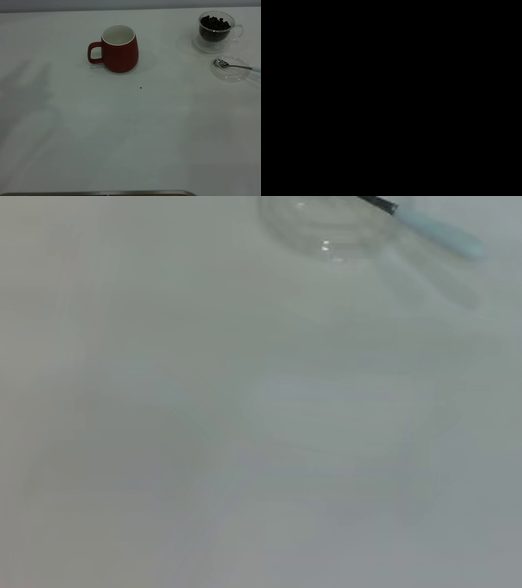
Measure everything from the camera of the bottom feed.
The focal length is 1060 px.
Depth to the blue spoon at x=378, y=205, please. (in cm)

The blue spoon at x=378, y=205 sits about 57.8 centimetres away.

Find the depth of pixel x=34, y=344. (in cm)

Depth: 53.9 centimetres.

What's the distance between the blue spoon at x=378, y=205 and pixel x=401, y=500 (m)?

That's roughly 0.175 metres.

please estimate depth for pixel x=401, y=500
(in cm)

It's roughly 49.5 centimetres from the lens.

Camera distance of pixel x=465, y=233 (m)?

0.569 metres, roughly.

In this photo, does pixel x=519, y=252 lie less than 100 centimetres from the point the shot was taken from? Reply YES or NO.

YES

